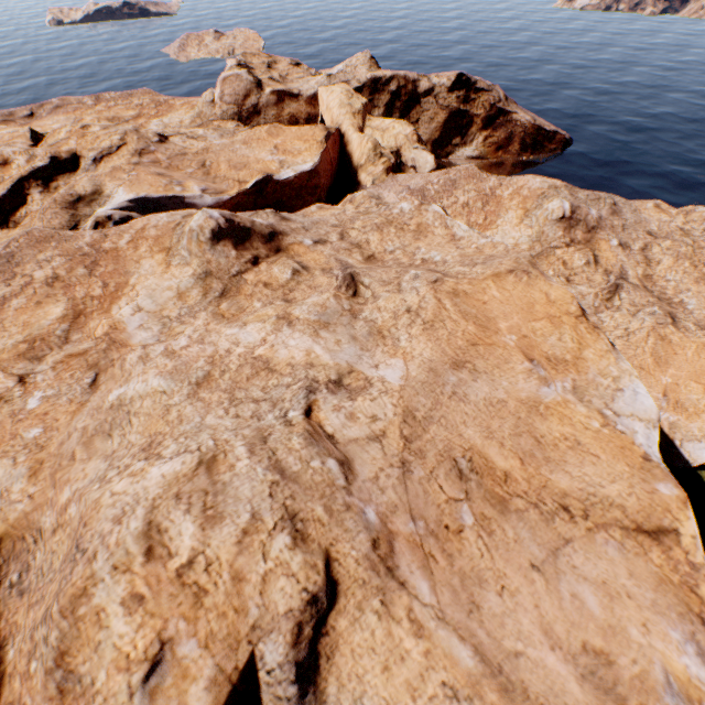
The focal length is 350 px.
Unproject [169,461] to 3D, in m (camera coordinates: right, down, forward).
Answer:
(-5.98, 3.54, 11.49)

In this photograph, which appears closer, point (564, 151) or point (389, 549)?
point (389, 549)

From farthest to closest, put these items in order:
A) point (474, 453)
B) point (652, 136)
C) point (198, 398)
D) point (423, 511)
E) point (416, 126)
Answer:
1. point (652, 136)
2. point (416, 126)
3. point (198, 398)
4. point (474, 453)
5. point (423, 511)

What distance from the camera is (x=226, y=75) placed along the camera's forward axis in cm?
4738

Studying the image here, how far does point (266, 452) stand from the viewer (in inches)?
459

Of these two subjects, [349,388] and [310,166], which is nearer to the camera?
[349,388]

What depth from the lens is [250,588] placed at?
30.7ft

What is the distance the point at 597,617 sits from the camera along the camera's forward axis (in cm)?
963

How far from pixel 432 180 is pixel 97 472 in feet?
111

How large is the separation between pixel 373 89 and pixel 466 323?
48.4m

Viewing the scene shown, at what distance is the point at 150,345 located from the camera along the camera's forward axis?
1762 cm

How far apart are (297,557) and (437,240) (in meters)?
19.8

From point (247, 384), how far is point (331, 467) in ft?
18.5

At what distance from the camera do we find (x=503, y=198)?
31750 mm

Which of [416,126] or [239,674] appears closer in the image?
[239,674]

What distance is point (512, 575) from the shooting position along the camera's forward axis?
1050cm

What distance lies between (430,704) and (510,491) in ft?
21.7

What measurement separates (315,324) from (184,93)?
290 ft

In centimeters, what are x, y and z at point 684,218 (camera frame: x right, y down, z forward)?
(2746, -1106, 2914)

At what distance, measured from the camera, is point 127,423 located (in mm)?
14383

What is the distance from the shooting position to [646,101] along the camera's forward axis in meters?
68.9

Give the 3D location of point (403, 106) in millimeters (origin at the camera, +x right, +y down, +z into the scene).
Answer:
(7343, -35293, 50531)

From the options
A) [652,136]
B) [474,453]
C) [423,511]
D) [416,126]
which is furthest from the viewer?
[652,136]
